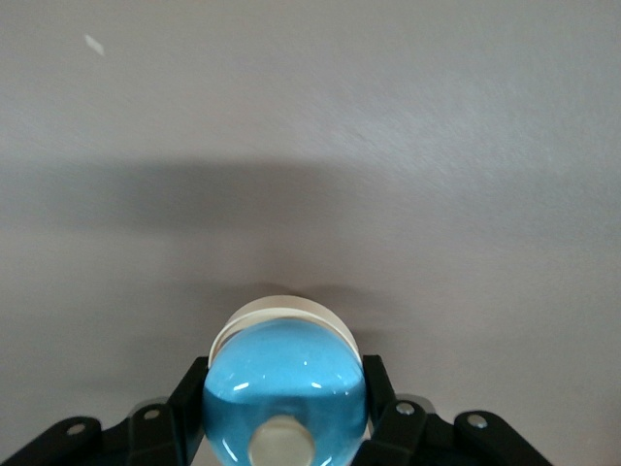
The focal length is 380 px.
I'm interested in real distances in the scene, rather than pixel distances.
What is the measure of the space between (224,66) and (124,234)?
0.084m

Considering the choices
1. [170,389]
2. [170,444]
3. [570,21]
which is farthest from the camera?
[170,389]

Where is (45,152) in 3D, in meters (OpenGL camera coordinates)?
(-0.115, 0.035, -0.159)

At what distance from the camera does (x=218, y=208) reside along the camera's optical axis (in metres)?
0.162

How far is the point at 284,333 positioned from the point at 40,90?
5.65 inches

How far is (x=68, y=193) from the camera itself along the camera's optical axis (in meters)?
0.162

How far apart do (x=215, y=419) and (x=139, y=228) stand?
3.54 inches

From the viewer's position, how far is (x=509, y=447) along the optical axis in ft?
0.306

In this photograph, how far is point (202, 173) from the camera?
0.159 metres

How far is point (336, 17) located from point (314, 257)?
0.320ft

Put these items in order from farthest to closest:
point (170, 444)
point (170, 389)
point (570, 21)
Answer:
point (170, 389)
point (570, 21)
point (170, 444)

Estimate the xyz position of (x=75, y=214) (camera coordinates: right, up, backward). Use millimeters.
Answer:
(-104, 9, -164)

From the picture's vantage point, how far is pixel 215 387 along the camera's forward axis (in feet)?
0.381

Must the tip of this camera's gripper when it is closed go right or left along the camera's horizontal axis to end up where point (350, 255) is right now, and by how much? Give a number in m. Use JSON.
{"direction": "right", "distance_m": 0.027}

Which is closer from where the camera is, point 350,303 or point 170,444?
point 170,444

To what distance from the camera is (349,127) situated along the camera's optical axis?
0.155m

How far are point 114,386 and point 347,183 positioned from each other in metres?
0.146

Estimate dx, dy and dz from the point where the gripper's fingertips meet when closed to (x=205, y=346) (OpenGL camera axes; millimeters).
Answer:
(-39, 8, -9)

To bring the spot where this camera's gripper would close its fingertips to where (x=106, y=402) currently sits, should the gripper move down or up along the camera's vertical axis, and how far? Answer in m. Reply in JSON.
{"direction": "down", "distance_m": 0.021}

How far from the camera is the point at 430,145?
155mm

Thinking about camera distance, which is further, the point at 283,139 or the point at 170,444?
the point at 283,139

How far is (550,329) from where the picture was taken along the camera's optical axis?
0.167 m

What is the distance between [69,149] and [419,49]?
15.2 cm

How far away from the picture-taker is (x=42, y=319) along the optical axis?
17.3cm

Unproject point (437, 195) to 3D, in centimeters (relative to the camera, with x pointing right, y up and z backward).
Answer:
(5.2, 1.6, -15.8)

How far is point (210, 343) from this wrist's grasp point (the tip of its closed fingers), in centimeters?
3.9
